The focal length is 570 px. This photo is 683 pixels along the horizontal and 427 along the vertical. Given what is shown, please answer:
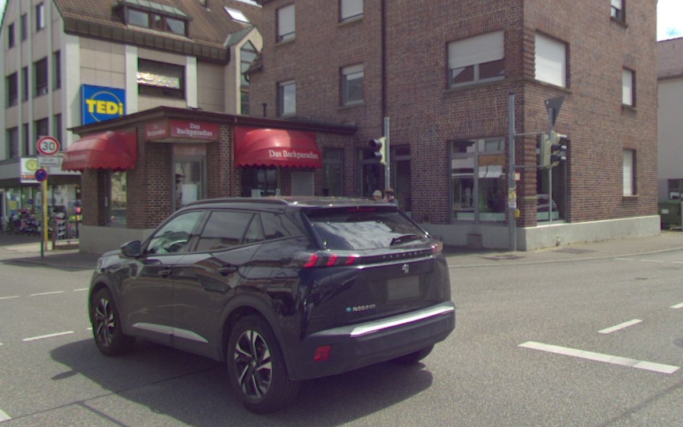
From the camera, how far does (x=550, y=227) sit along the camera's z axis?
15942 mm

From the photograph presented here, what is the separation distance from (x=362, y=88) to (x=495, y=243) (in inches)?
761

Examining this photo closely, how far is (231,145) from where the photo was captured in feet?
56.5

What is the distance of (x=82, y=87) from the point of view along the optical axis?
2941 centimetres

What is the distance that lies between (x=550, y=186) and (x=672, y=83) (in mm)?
18152

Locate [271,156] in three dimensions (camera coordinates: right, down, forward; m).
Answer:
(-1.99, -1.63, 17.03)

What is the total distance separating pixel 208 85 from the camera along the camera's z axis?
3443 cm

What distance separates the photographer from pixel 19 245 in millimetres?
28253

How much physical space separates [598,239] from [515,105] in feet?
19.6

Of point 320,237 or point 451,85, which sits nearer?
point 320,237

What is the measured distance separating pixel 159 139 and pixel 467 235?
14006 mm

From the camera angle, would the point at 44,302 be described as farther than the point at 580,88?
No

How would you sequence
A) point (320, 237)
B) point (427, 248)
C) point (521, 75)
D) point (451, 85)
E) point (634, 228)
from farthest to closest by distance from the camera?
point (634, 228) → point (451, 85) → point (521, 75) → point (320, 237) → point (427, 248)

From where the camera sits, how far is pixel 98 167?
56.5ft

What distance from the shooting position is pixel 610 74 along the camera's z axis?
743 inches

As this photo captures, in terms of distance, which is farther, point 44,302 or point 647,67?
point 647,67

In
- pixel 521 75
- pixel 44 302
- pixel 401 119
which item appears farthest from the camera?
pixel 401 119

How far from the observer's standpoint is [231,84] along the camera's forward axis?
1360 inches

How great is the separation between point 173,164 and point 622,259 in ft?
42.1

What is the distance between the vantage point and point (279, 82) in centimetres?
2350

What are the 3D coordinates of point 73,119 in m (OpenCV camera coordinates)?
(-12.75, -4.44, 29.27)

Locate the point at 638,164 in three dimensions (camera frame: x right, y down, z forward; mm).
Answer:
(11252, -1771, 20573)

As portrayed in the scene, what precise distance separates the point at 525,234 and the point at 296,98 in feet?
35.8
